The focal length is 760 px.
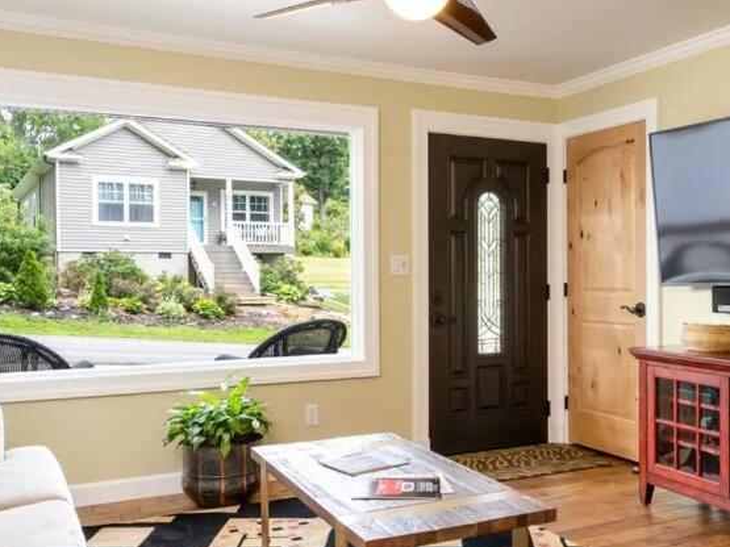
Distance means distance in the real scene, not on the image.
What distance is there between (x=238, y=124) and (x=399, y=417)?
198cm

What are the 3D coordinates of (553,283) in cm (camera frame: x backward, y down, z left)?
(-509, 7, -130)

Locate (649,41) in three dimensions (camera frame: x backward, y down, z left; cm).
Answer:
(-406, -127, -156)

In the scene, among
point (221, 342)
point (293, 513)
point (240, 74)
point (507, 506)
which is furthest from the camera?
point (221, 342)

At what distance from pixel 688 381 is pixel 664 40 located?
6.19 feet

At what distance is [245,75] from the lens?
4.35 metres

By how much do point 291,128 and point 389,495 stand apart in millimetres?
2753

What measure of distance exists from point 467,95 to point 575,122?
0.74 m

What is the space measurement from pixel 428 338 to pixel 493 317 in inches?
20.6

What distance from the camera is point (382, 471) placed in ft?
8.29

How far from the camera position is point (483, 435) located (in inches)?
193

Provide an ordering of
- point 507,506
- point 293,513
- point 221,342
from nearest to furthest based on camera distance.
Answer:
point 507,506
point 293,513
point 221,342

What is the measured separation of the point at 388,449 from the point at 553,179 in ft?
9.43

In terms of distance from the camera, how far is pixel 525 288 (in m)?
5.05

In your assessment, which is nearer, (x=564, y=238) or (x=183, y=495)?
(x=183, y=495)

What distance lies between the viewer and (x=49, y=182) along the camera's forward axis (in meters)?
5.46

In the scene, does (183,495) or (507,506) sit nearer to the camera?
(507,506)

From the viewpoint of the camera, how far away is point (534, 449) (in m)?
4.89

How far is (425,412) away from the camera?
473 centimetres

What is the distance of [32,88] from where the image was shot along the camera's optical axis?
12.8ft

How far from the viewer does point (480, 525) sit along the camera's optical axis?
6.62 ft

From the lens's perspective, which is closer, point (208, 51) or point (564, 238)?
point (208, 51)

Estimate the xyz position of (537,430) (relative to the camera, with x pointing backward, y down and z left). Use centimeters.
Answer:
(-505, 108, -118)
